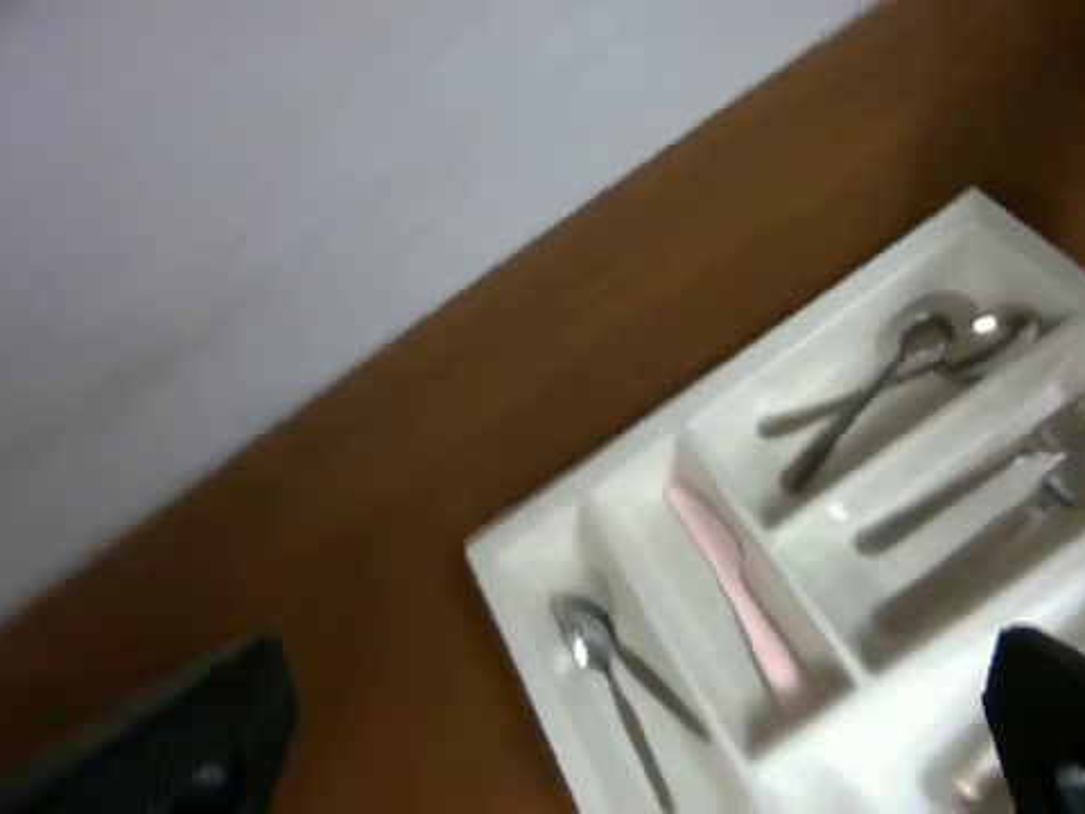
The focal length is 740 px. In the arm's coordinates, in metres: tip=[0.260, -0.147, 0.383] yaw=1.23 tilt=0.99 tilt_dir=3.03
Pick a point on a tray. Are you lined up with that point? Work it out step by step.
Tray: pixel (862, 754)
Spot straight below the gripper: (856, 773)
Offset right in the image ~ 0.005 m
Offset up in the image ~ 0.010 m
Image right, in the arm's axes = (cos(yaw), sin(yaw)) = (cos(1.23), sin(1.23)) = (0.334, 0.942)
Image up, in the arm's axes = (-sin(yaw), cos(yaw)) = (-0.942, 0.334)
Move = offset right * image right + offset up * image up = 0.005 * (0.334, 0.942) + 0.010 * (-0.942, 0.334) = (-0.008, 0.008) m
New position = tip + move = (0.260, -0.147) + (-0.008, 0.008) = (0.252, -0.139) m
Distance to move = sqrt((-0.008)**2 + 0.008**2) = 0.011 m
Lined up (within 0.02 m)? 0.011 < 0.02, so yes
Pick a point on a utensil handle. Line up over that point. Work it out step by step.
Utensil handle: pixel (898, 523)
Spot straight below the gripper: (856, 773)
Offset right in the image ~ 0.043 m
Offset up in the image ~ 0.145 m
Image right, in the arm's axes = (cos(yaw), sin(yaw)) = (cos(1.23), sin(1.23)) = (0.334, 0.942)
Image up, in the arm's axes = (-sin(yaw), cos(yaw)) = (-0.942, 0.334)
Move = offset right * image right + offset up * image up = 0.043 * (0.334, 0.942) + 0.145 * (-0.942, 0.334) = (-0.122, 0.089) m
New position = tip + move = (0.260, -0.147) + (-0.122, 0.089) = (0.138, -0.058) m
Distance to move = sqrt((-0.122)**2 + 0.089**2) = 0.151 m
Lined up before moving (within 0.02 m)? 0.151 >= 0.02, so no
